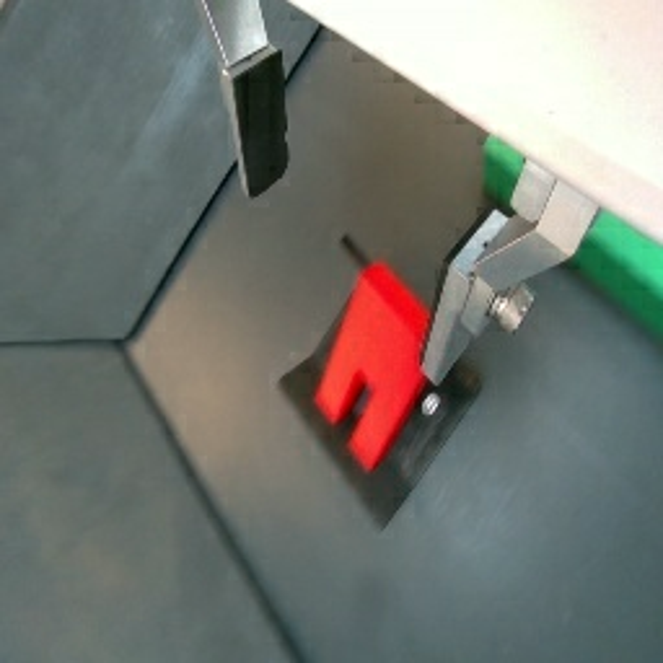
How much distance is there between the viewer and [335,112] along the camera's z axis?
1.265ft

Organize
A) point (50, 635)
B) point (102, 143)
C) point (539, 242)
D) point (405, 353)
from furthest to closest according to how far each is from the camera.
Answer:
point (102, 143)
point (50, 635)
point (405, 353)
point (539, 242)

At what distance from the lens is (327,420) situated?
0.324 meters

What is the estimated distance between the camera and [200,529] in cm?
36.4

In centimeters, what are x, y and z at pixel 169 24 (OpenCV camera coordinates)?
(-14.3, -21.3, 37.0)

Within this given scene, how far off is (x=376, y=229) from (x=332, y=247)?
0.137 feet

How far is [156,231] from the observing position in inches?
16.26

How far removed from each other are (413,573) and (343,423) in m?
0.103

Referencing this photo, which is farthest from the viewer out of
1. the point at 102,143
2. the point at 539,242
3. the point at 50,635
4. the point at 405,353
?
the point at 102,143

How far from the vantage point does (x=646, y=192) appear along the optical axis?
0.197 feet

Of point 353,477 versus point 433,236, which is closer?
point 353,477

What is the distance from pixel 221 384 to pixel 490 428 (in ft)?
0.802

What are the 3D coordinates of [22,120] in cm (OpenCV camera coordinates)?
(-27.6, -14.5, 36.6)

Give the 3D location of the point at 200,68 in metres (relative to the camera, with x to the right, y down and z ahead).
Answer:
(-0.118, -0.188, 0.383)

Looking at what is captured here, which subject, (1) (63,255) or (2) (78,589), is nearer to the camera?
(2) (78,589)

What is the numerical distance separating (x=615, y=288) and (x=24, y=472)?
489 millimetres

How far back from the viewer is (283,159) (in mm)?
162

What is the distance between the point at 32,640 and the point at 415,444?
0.309 meters

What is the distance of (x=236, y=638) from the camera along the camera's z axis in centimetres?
32.7

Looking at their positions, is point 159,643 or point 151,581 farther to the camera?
point 151,581

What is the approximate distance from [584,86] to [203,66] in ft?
1.286

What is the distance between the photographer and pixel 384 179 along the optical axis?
0.361m

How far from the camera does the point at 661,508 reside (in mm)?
266
